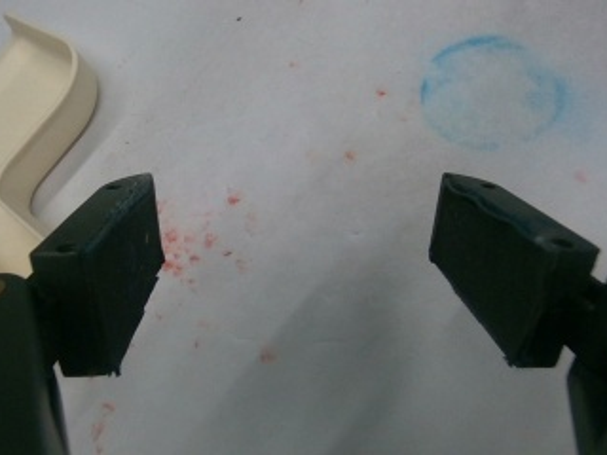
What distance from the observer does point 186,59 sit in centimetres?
19.0

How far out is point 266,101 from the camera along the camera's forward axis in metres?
0.168

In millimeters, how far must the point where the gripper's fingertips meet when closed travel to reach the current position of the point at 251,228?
42

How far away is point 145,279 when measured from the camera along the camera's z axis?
9.6 centimetres

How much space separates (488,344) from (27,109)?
230 millimetres

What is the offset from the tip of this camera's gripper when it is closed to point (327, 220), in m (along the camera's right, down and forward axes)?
(0.011, 0.002, 0.034)

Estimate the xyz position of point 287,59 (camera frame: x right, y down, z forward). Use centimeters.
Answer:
(-0.7, -7.2, 17.5)

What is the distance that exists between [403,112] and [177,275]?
101 millimetres

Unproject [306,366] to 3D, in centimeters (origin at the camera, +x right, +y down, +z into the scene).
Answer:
(0.1, 4.2, 12.4)

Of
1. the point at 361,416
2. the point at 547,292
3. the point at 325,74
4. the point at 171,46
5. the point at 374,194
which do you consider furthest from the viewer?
the point at 171,46

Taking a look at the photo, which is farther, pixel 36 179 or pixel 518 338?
pixel 36 179

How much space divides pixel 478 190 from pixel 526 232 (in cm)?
1.9

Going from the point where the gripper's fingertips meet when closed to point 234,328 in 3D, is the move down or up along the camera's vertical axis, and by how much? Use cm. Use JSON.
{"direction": "down", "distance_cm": 3.8}

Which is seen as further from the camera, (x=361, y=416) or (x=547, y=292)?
(x=361, y=416)

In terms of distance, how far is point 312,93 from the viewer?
16.5 centimetres

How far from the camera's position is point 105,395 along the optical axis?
0.438 ft

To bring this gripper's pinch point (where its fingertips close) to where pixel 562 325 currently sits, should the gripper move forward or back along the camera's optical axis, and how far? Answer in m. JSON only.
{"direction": "back", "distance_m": 0.031}

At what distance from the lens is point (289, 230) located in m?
0.143

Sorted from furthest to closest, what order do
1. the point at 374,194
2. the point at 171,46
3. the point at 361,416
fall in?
the point at 171,46 > the point at 374,194 > the point at 361,416

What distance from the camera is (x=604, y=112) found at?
0.444ft

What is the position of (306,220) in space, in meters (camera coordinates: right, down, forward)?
(0.001, -0.002, 0.143)

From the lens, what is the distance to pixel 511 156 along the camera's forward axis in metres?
0.136

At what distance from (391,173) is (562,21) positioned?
8.3 cm

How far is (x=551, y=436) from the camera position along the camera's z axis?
0.105 meters

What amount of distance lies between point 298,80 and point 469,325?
0.112 meters

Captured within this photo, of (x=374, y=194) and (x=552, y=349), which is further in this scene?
(x=374, y=194)

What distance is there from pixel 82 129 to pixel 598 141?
0.659ft
